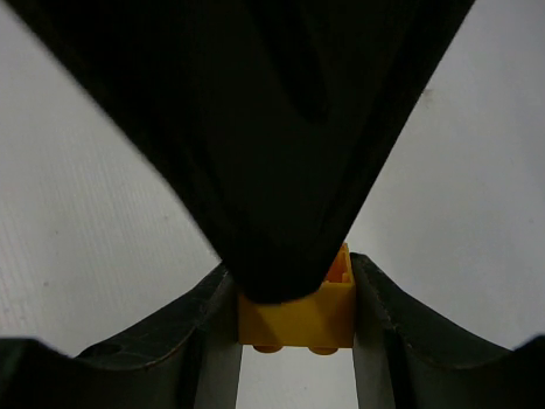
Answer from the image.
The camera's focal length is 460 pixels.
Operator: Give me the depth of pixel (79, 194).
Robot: 33.0 cm or so.
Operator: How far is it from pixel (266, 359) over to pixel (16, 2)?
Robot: roughly 30.1 cm
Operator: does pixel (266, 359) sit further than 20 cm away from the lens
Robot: yes
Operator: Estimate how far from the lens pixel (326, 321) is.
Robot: I'd estimate 12.2 cm.
